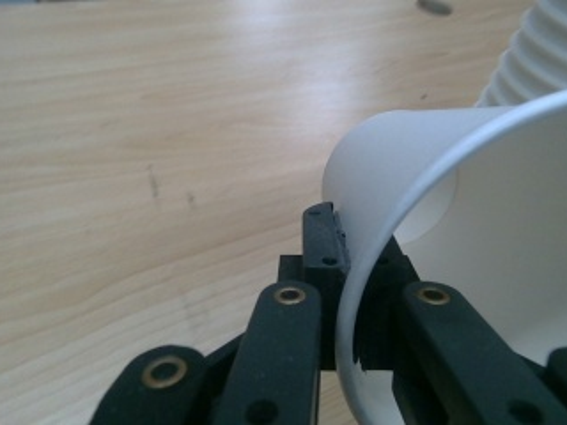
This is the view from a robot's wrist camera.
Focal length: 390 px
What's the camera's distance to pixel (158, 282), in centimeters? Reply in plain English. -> Pixel (158, 282) lies at roughly 21.9 cm from the camera.
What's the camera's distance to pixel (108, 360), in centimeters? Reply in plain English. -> Pixel (108, 360) lies at roughly 19.1 cm from the camera.
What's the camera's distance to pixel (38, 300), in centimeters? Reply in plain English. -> Pixel (38, 300) lies at roughly 20.6 cm from the camera.
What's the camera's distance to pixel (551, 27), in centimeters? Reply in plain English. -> Pixel (551, 27) lies at roughly 19.7 cm from the camera.
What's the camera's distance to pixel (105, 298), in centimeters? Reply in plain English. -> Pixel (105, 298) lies at roughly 21.0 cm from the camera.
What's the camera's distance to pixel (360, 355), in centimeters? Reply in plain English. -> Pixel (360, 355) lies at roughly 8.2 cm from the camera.
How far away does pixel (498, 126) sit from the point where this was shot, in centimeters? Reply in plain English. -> The estimated depth of pixel (498, 126) from the camera is 6.8 cm.
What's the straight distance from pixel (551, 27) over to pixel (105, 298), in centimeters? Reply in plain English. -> From pixel (551, 27) to pixel (105, 298) it is 27.9 cm.
